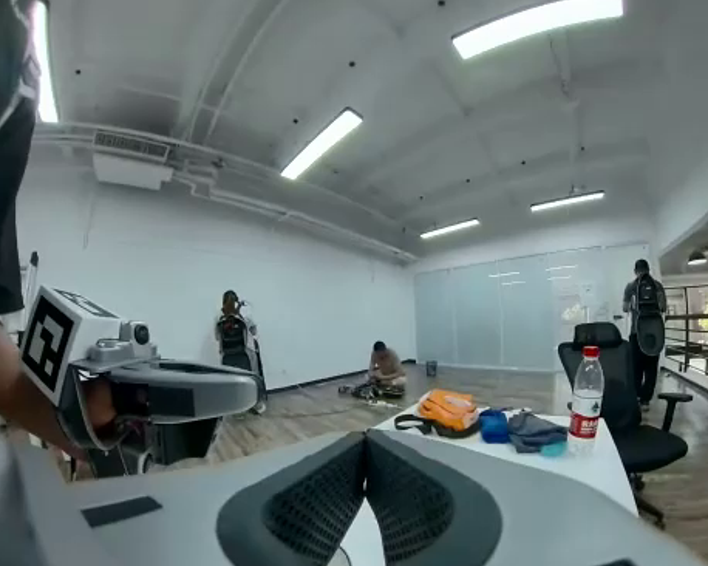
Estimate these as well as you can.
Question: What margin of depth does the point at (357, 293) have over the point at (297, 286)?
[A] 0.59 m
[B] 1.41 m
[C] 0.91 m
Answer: [C]

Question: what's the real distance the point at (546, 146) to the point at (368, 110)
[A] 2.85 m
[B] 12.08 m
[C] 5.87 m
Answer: [A]

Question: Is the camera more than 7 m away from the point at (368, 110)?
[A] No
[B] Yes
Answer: [A]

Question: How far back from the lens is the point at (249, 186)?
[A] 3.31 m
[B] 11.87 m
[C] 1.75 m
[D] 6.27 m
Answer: [A]

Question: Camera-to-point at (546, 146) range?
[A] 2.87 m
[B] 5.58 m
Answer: [A]

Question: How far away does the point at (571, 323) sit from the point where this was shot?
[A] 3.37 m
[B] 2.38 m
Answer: [A]

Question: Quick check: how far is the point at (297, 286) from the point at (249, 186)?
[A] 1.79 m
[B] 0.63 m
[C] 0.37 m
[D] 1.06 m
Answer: [A]

